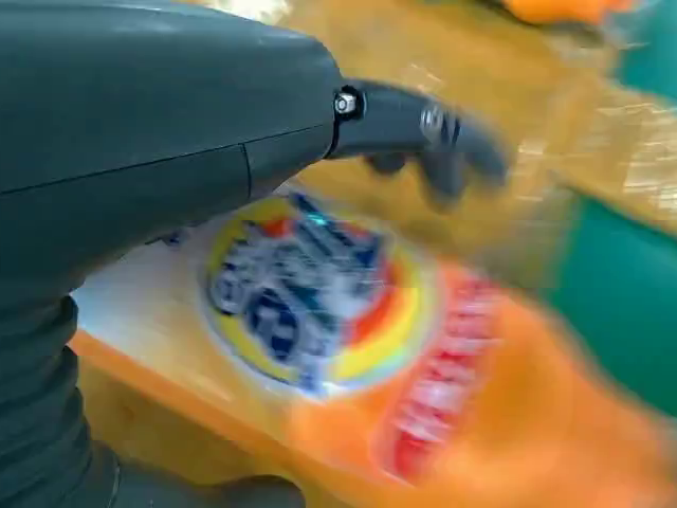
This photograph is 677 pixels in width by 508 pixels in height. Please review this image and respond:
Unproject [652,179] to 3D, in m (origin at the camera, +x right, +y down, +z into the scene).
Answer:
(0.198, -0.047, 0.263)

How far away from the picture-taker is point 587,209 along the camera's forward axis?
0.814 ft

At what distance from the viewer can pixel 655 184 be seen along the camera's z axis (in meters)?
0.261

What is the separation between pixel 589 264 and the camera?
0.750 ft

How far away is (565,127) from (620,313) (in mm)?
133

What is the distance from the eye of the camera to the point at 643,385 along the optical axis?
0.624 feet

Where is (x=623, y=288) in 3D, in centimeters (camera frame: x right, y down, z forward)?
(14.9, 1.8, 22.1)

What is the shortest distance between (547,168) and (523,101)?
0.063 meters

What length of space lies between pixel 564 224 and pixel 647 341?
74 mm

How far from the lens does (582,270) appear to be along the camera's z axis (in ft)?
0.742

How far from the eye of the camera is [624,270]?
0.227 metres

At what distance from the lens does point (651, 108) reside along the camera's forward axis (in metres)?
0.306

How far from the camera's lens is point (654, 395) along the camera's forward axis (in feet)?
0.617

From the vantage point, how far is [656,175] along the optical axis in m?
0.267

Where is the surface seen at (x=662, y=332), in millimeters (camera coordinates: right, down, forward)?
(161, 39, 207)
